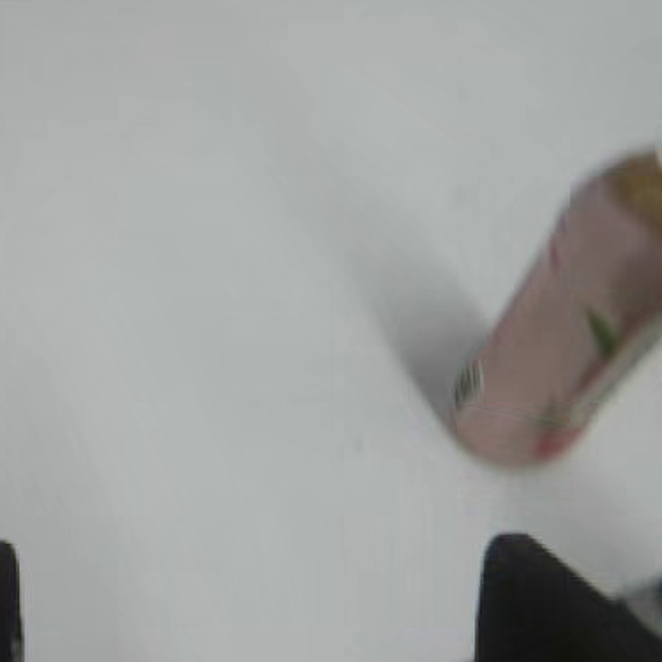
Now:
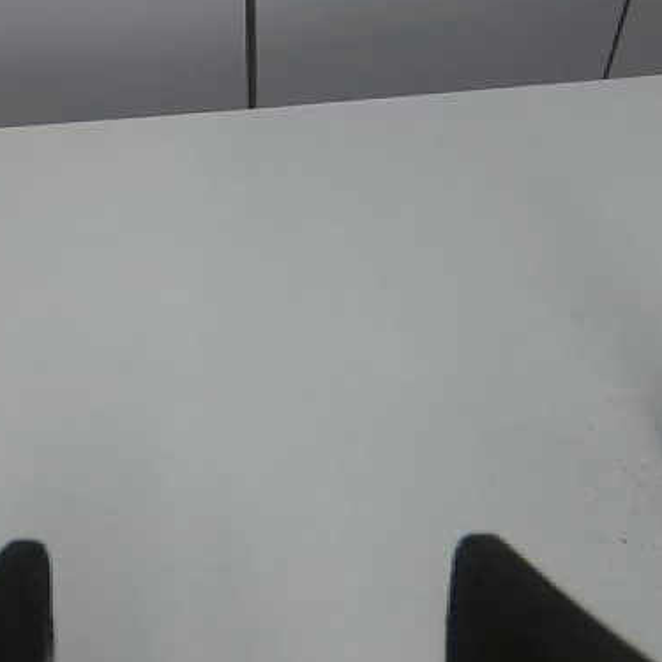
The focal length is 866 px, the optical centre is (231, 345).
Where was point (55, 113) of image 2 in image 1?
out of view
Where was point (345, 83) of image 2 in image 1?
out of view
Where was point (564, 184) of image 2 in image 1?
[264, 49]
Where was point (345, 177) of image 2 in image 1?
[27, 60]
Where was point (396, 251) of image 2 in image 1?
[98, 150]
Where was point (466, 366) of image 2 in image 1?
[190, 281]
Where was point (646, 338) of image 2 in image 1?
[361, 220]
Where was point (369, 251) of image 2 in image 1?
[68, 154]
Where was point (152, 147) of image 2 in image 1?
out of view
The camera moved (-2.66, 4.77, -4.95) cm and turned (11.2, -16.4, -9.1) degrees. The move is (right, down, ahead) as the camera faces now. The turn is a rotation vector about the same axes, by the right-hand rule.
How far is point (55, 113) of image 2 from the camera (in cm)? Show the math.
Same point in image 1: out of view, so can't triangulate
Depth by eye ≈ 75.4 cm
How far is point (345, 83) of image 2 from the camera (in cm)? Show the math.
Same point in image 1: out of view, so can't triangulate
Depth by eye ≈ 76.1 cm
